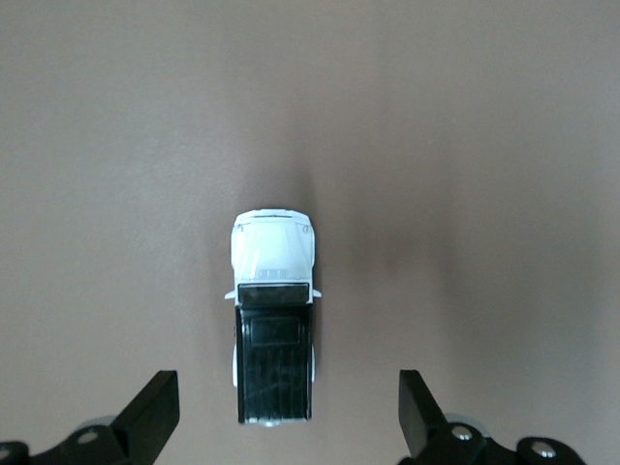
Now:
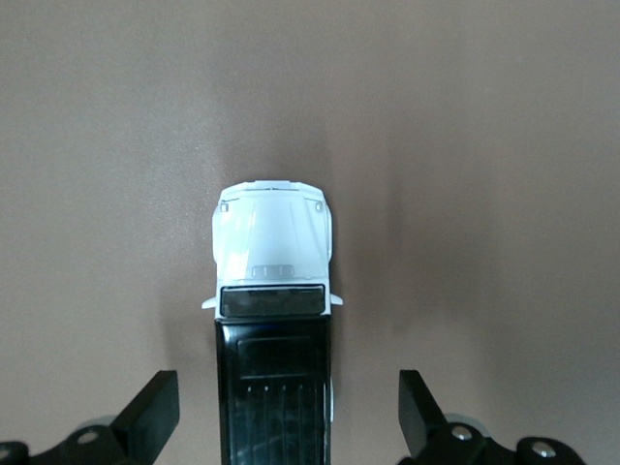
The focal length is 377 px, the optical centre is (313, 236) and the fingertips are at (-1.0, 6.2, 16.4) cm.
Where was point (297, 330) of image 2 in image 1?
[290, 313]
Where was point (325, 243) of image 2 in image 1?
[310, 254]
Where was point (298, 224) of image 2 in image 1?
[291, 241]
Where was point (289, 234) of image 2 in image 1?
[284, 248]
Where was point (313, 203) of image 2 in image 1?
[301, 227]
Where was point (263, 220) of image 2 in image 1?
[267, 238]
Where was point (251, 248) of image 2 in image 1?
[258, 257]
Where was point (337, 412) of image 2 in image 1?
[319, 369]
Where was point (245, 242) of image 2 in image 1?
[254, 253]
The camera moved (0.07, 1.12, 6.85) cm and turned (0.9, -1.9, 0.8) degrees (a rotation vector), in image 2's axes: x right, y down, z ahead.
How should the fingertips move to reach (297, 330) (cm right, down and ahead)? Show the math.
Same point in image 1: (290, 313)
Lens distortion: small, but the point shifts too little to triangulate reliably
Depth ~ 14.0 cm
Right of the camera = (x - centre x) * depth / focal length = (297 - 313) * 14.0 / 377 = -0.6 cm
Down from the camera = (y - centre y) * depth / focal length = (330 - 236) * 14.0 / 377 = 3.5 cm
Offset = (right, down, depth) - fingertips = (-0.6, 3.5, 14.0) - (-1.0, 6.2, 16.4) = (0.4, -2.7, -2.4) cm
Would the fingertips close on that exact spot? no
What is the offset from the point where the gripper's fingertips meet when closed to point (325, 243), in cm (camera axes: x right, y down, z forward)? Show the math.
Same point in image 1: (310, 254)
Lens distortion: small
Corrected for the turn = (310, 254) rotated by (-0.9, 1.9, -0.8) degrees = (323, 260)
Parallax in y = 260 - 243 = 17 px
Pixels from centre = 260 - 236 = 24 px
Depth = (focal length * move down - pixels from centre * move ahead) / parallax = (377 * 1.12 - 24 * 6.85) / 17 = (422.24 - 164.4) / 17 = 257.84 / 17 = 15.2 cm
Right of the camera = (x - centre x) * depth / focal length = (325 - 313) * 15.2 / 377 = 0.5 cm
Down from the camera = (y - centre y) * depth / focal length = (243 - 236) * 15.2 / 377 = 0.3 cm
Offset = (right, down, depth) - fingertips = (0.5, 0.3, 15.2) - (-1.0, 6.2, 16.4) = (1.5, -5.9, -1.2) cm
Would the fingertips close on that exact spot? no
